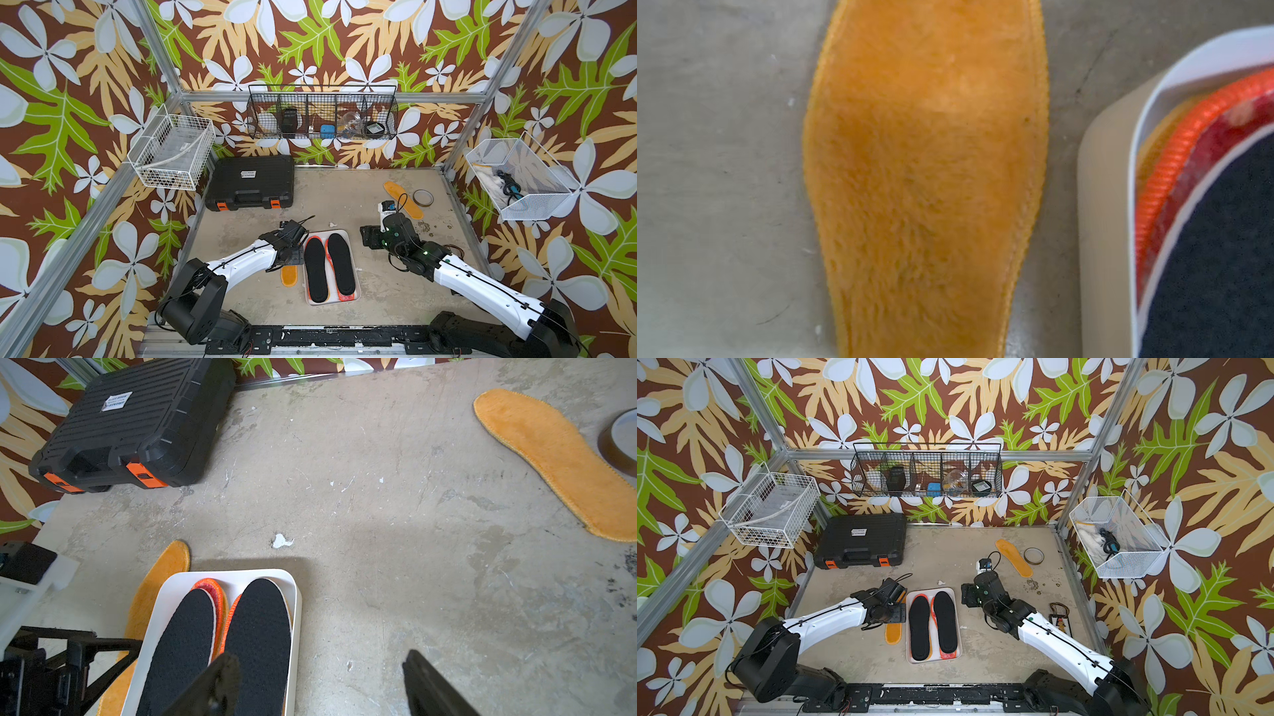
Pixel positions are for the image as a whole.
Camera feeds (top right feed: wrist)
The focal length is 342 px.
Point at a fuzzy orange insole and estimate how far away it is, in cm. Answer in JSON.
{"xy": [924, 172], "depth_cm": 11.2}
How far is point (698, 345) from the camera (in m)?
0.12
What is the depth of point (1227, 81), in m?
0.10
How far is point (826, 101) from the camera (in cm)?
11.1
